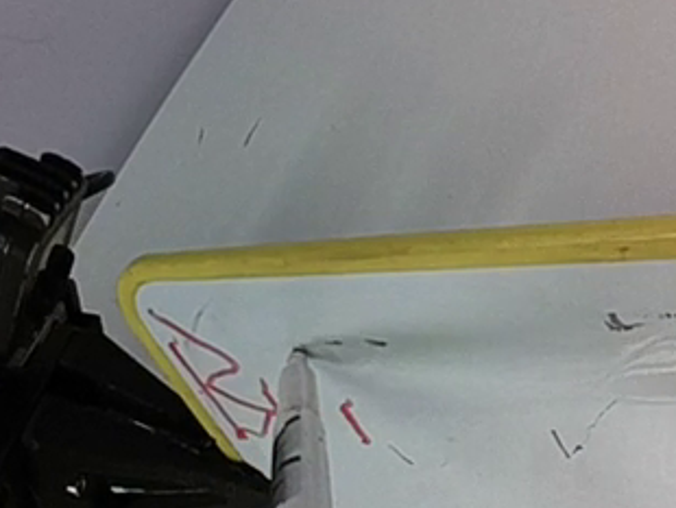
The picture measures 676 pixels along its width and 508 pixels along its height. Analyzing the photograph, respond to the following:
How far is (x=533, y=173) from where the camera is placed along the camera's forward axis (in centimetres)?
40.5

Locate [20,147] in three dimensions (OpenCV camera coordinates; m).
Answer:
(-0.283, -0.096, 0.626)

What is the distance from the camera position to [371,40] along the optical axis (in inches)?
21.86

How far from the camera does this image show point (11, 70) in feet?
1.977

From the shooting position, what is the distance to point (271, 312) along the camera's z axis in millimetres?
168

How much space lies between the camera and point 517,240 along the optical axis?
0.123 m

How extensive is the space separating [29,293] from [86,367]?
4.1 centimetres

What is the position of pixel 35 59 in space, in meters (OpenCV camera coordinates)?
(-0.267, -0.173, 0.617)

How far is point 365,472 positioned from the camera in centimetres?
19.6

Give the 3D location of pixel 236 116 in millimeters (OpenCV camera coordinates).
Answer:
(-83, -113, 605)

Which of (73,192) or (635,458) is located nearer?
(635,458)

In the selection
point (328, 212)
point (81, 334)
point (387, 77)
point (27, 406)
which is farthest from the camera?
point (387, 77)

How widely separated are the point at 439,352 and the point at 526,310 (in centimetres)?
2.5

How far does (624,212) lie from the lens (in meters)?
0.359

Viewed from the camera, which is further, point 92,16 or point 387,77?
point 92,16

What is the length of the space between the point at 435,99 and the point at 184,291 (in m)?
0.337

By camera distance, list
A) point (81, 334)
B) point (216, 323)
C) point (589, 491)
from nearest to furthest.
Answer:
point (589, 491) → point (216, 323) → point (81, 334)

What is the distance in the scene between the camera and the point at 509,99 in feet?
1.455

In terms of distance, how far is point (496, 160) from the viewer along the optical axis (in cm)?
42.6

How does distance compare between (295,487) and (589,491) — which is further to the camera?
(589,491)

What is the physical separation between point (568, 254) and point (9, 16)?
608 mm

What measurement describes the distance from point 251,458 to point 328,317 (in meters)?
0.087

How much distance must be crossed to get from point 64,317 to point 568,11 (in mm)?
360
